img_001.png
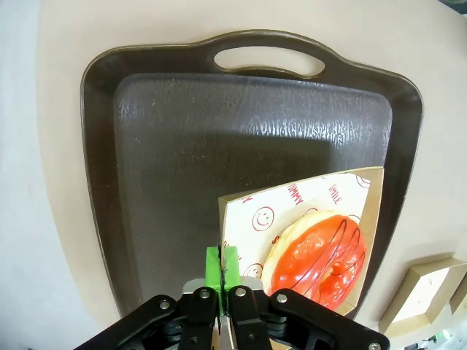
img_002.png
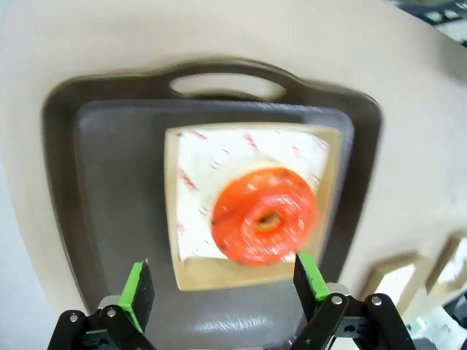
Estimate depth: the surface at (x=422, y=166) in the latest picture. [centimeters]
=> 29.5 cm
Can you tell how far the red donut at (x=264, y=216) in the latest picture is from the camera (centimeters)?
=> 20.9 cm
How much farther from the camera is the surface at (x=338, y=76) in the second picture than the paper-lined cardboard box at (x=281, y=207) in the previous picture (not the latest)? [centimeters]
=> 6.8 cm
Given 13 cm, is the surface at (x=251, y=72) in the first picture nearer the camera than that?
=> No
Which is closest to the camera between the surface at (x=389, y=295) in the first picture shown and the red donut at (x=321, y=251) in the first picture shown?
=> The red donut at (x=321, y=251) in the first picture shown
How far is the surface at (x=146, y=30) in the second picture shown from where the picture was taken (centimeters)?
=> 18.2 cm
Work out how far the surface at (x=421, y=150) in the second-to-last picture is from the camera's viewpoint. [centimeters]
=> 24.1 cm
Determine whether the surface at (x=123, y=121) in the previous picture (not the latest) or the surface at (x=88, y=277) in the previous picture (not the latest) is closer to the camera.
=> The surface at (x=123, y=121) in the previous picture (not the latest)
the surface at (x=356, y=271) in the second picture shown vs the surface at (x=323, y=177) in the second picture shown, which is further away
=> The surface at (x=356, y=271) in the second picture shown
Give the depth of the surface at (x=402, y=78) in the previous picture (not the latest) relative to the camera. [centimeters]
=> 18.5 cm
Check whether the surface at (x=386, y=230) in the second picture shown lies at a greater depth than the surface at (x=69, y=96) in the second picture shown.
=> Yes
